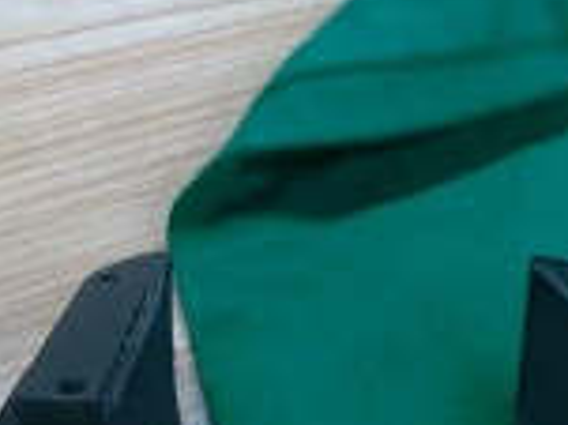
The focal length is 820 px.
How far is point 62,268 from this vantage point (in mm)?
120

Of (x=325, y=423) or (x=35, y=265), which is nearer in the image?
(x=325, y=423)

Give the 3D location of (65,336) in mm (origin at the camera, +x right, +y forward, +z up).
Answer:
(-21, 79, -12)

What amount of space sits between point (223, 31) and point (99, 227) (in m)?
0.046

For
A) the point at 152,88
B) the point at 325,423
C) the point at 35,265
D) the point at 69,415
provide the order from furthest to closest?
1. the point at 152,88
2. the point at 35,265
3. the point at 325,423
4. the point at 69,415

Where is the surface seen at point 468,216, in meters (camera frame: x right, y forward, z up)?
(0.025, 0.113, -0.001)

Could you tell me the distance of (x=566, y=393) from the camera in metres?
0.083

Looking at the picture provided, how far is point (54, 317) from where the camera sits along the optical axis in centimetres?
11.5

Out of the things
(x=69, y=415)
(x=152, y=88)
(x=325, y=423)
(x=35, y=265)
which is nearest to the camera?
(x=69, y=415)

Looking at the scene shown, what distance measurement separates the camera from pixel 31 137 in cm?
13.5

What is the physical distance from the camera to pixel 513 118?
0.129 metres

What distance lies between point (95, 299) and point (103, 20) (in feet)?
0.258

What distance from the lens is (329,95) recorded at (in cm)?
13.0

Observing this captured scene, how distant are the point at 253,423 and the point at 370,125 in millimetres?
52

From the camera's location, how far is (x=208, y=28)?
0.494 feet

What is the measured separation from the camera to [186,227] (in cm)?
11.3

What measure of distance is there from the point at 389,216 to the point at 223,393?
0.115ft

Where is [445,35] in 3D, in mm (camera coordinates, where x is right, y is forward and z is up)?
(28, 143, 30)

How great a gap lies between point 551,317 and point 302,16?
0.084 meters

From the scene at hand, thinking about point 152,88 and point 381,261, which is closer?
point 381,261

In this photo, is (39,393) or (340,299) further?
(340,299)

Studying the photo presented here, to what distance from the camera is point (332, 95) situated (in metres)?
0.130

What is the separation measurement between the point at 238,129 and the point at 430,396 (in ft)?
0.179
